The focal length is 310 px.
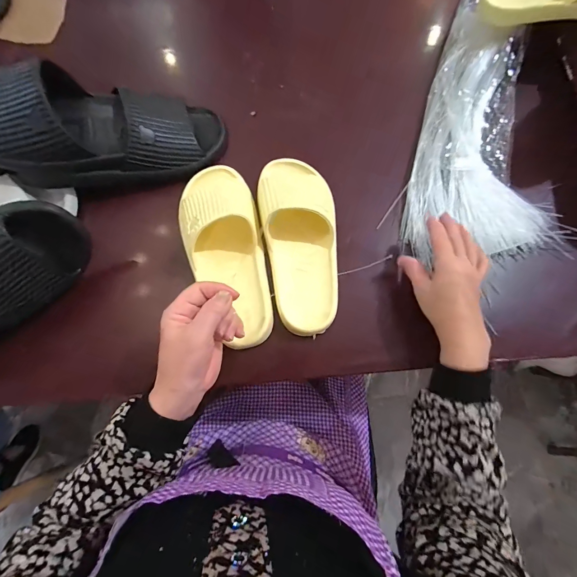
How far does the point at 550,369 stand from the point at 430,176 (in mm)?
1105

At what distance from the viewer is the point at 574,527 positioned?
1.078m

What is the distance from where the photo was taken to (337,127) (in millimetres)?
509

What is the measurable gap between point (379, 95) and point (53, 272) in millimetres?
548

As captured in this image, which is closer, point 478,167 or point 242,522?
point 242,522

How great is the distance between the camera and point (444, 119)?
47.7cm

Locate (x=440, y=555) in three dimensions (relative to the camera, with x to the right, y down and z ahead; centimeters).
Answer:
(12.9, 22.7, 26.3)

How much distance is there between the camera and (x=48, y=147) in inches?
14.34

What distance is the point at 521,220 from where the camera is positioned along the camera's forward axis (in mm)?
436

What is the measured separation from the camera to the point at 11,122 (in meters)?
0.352

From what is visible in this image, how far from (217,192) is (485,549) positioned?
45.7cm

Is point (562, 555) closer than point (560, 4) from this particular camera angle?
No

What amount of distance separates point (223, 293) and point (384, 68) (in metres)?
0.499

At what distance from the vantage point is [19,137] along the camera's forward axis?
357 millimetres

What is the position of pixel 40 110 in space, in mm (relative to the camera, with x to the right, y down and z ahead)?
(-279, -201, 349)

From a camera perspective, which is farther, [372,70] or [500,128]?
[372,70]

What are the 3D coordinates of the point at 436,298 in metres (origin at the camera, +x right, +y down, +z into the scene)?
(0.172, 0.011, 0.360)

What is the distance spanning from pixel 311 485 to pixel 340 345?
0.573 feet

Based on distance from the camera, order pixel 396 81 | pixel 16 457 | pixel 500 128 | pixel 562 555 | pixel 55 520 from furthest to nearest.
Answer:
pixel 562 555
pixel 16 457
pixel 396 81
pixel 500 128
pixel 55 520

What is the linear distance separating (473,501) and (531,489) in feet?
3.728

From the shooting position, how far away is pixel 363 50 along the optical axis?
0.544 m

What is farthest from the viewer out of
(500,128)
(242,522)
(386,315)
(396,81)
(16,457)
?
(16,457)

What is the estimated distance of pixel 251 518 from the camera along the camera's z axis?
0.254m
